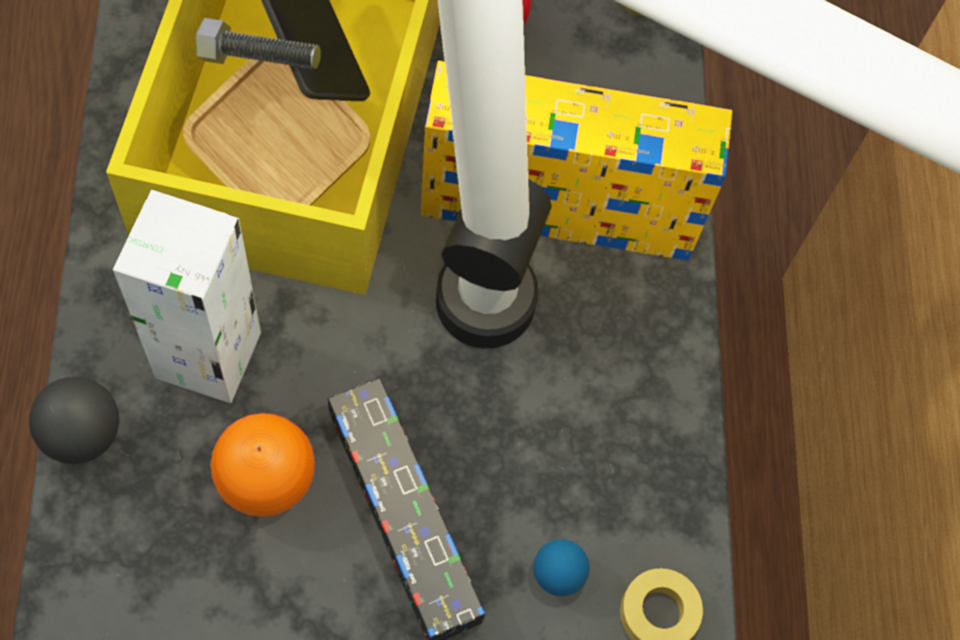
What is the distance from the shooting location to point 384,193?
47.09 inches

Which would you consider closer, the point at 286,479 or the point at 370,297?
the point at 286,479

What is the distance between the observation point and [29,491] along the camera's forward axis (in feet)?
5.975

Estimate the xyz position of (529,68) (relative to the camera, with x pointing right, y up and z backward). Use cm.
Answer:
(4.4, 22.4, -132.1)

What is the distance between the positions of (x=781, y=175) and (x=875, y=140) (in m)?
0.442

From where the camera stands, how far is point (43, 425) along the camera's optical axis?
3.614ft

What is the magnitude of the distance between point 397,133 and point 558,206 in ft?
0.468

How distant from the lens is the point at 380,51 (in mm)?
1315

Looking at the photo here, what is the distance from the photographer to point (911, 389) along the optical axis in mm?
1479

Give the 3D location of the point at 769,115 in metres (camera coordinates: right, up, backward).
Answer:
(0.410, 0.290, -2.101)

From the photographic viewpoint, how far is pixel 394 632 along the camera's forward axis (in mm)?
1116

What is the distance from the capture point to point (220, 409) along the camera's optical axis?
117.7 centimetres

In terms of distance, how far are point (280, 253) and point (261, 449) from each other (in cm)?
17.6

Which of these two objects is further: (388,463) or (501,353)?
(501,353)

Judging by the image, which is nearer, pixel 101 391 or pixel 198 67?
pixel 101 391

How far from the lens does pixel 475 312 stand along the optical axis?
1186 millimetres

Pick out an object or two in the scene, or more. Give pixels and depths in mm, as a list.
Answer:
- bolt [251,47]: 1178 mm
- box [601,164]: 1131 mm

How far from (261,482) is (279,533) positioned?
0.229 feet
